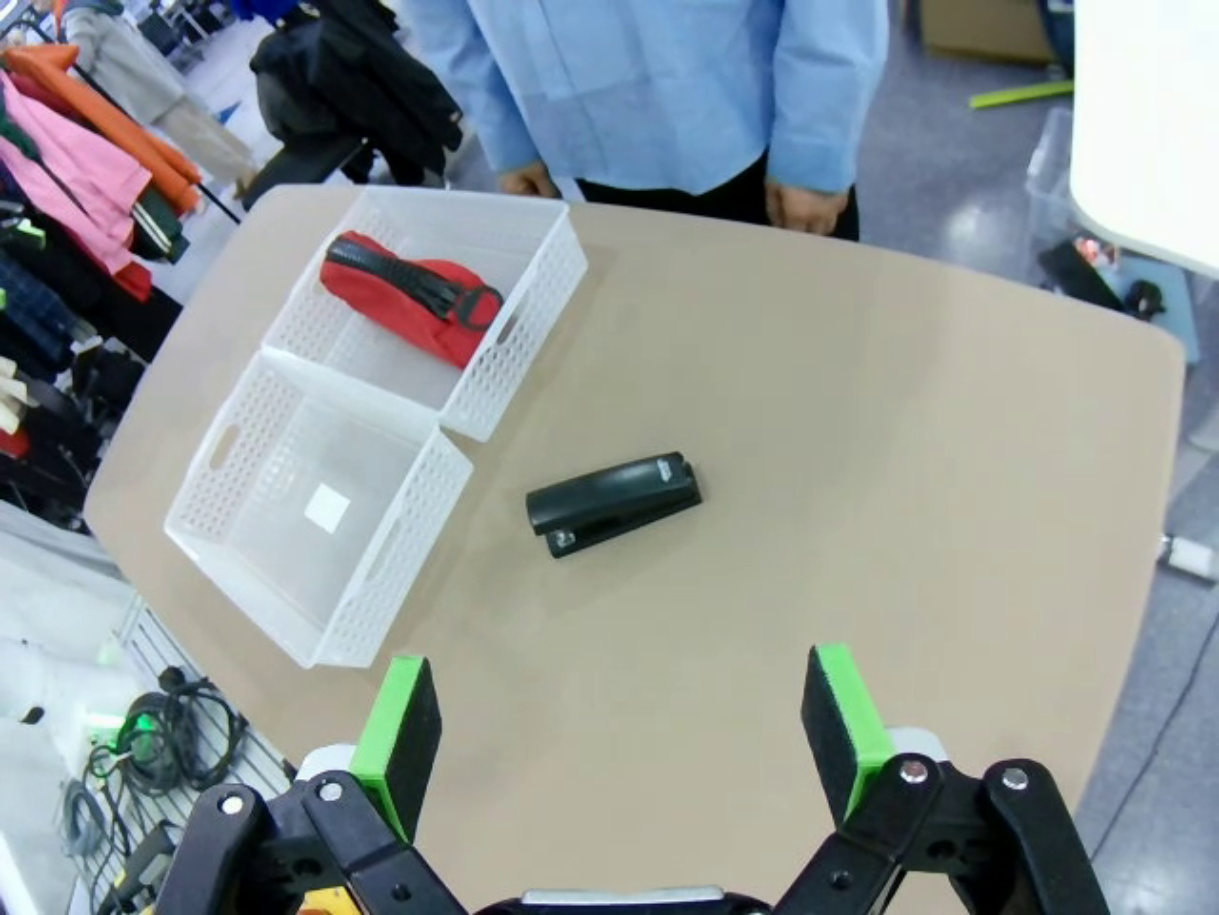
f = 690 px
Work out how far the black stapler @ column 585, row 509 is from the small white label @ column 328, row 506. (Unit: millimetres) No need to be exact. Just the number. Answer: 295
The small white label @ column 328, row 506 is how far from the camera? (Unit: millimetres) No need to be exact. Just the number. Answer: 618
Measure longest side of the black stapler @ column 585, row 509. (Unit: millimetres) No need to be exact. Just the number. Answer: 113
